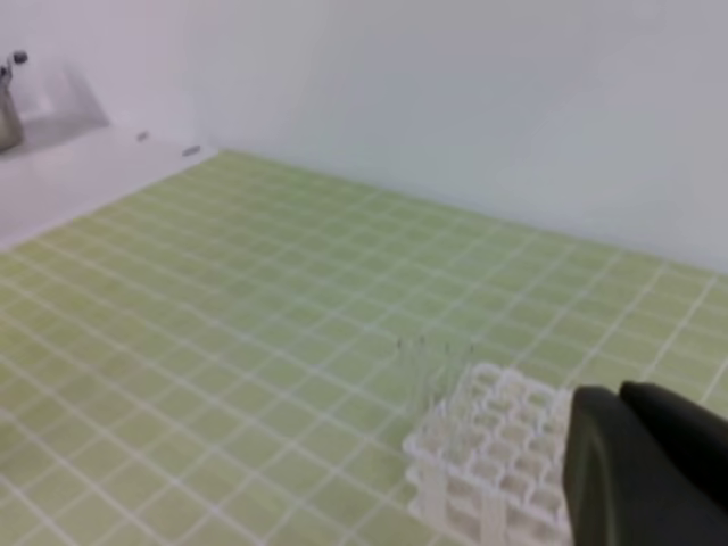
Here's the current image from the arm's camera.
Between the spot at (x=55, y=90) and the spot at (x=334, y=360), which is at greater depth? Reply in plain English. The spot at (x=55, y=90), I'd say.
Between the spot at (x=141, y=151) and the spot at (x=432, y=218), which is at greater depth? Reply in plain English. The spot at (x=141, y=151), I'd say.
Between the spot at (x=163, y=134) and the spot at (x=573, y=81), which is at greater depth? Reply in plain English. The spot at (x=163, y=134), I'd say.
Tell me if the spot at (x=322, y=300) is nearer to the camera than 400mm. No.
What's the distance between the spot at (x=163, y=134) and the spot at (x=55, y=90)? Reply in plain English. They're about 350mm apart.
What distance is there between the spot at (x=334, y=360) and the spot at (x=432, y=218)? Reply in plain English. Somewhere around 295mm.
